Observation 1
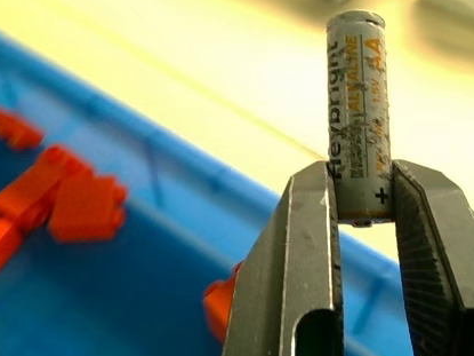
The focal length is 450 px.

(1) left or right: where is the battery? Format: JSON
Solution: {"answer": "right"}
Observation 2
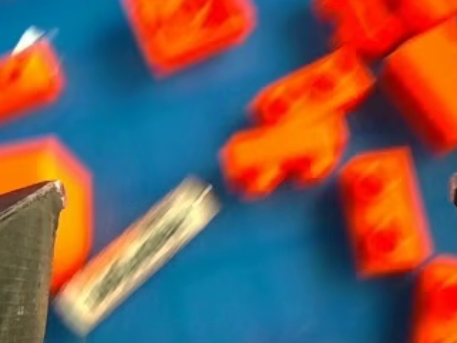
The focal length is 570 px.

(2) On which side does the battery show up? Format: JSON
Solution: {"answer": "left"}
